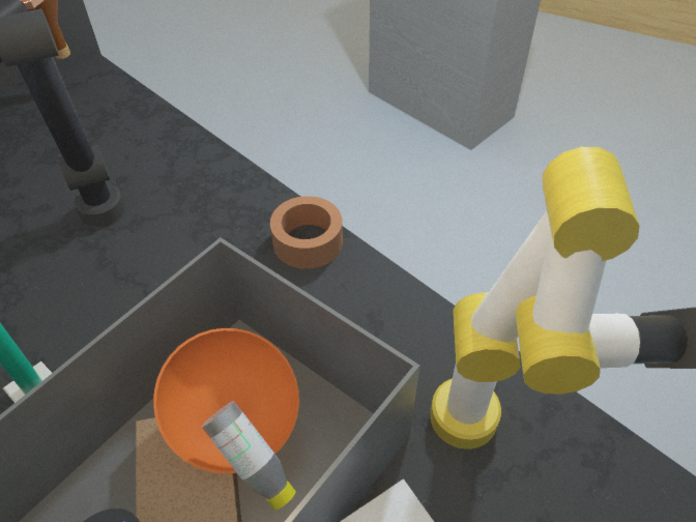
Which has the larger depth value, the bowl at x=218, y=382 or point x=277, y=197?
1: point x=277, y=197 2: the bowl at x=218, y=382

1

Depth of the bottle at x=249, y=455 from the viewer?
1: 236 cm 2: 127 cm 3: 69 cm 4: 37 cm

3

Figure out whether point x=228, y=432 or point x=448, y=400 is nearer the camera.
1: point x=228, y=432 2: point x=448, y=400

1

